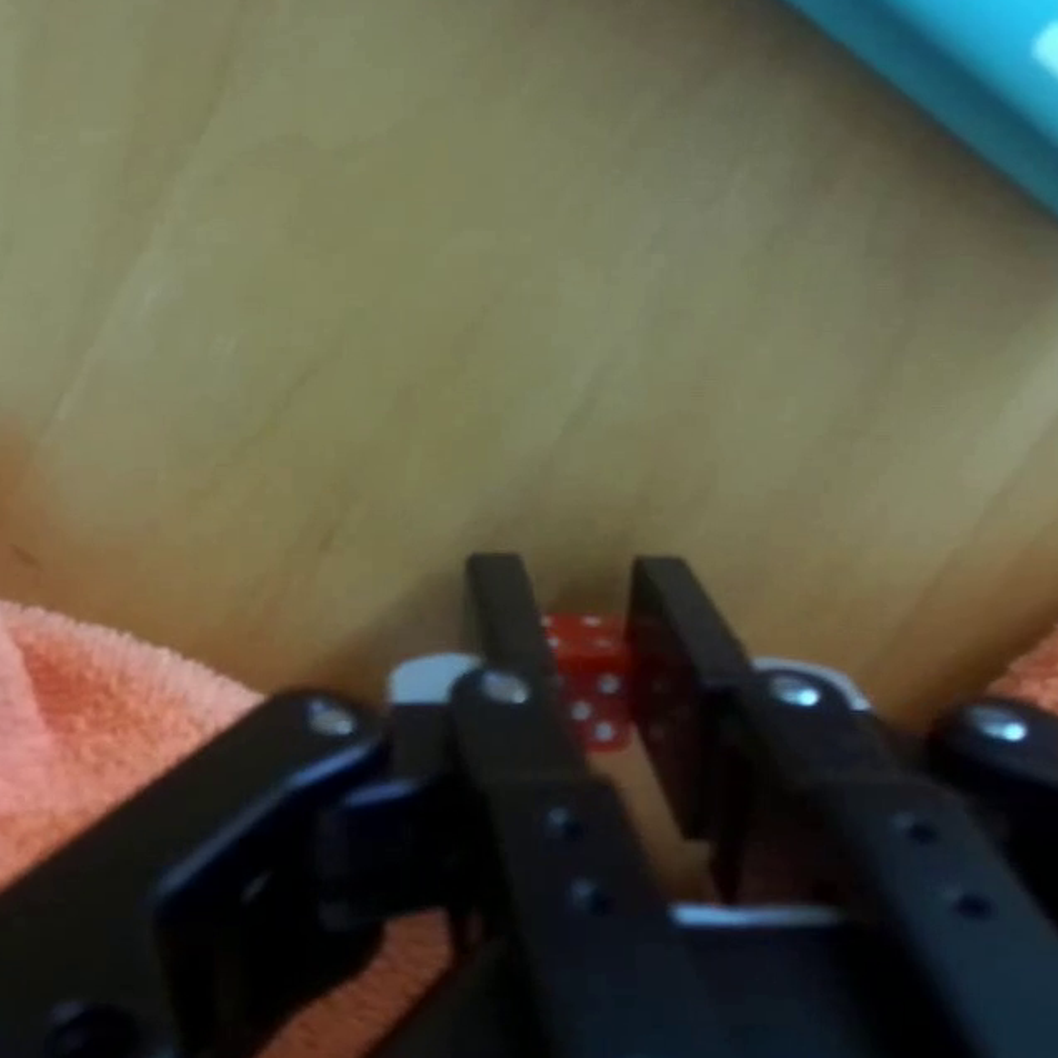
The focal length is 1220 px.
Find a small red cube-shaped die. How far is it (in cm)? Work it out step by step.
Location: (585, 636)
Edges: (582, 614), (605, 750)
Apparent size = √((605 − 582)² + (750 − 614)²) = 138 px
Physical size ≈ 1.9 cm
Depth = focal length × physical size / apparent size = 1220 × 1.9 / 138 = 16.8 cm
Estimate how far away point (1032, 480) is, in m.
0.18
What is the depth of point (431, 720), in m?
0.13
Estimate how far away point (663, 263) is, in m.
0.16
